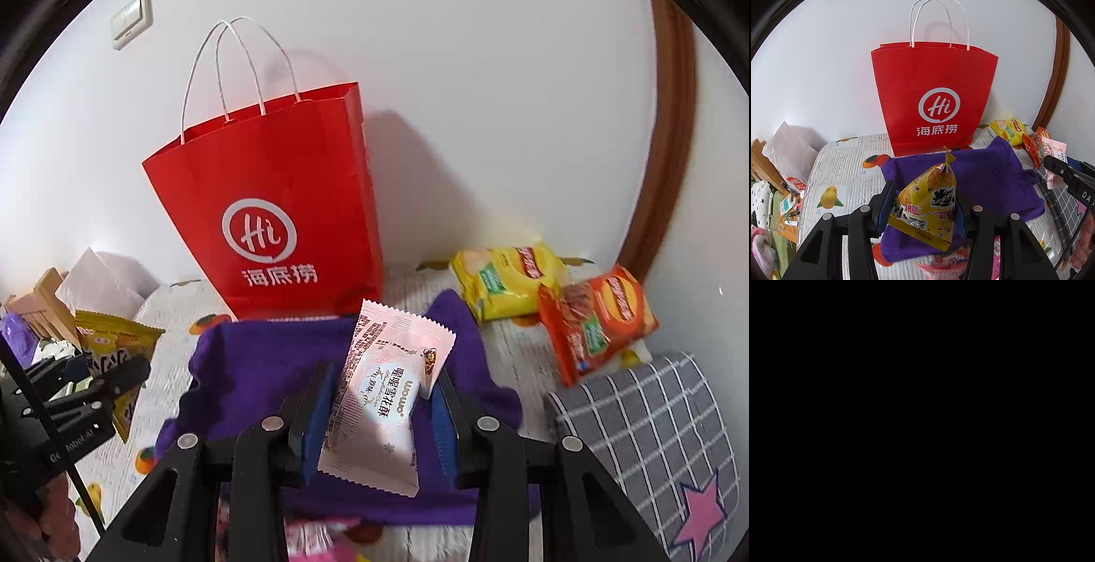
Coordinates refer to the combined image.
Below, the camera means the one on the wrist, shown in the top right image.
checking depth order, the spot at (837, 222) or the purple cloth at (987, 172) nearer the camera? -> the spot at (837, 222)
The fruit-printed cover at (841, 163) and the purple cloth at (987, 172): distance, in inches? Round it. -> approximately 16 inches
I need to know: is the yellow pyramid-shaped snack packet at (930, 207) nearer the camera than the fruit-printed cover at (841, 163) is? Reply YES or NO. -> YES
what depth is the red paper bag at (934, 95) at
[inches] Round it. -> approximately 9 inches
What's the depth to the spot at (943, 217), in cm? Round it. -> approximately 9 centimeters
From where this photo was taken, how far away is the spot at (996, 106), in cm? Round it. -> approximately 41 centimeters
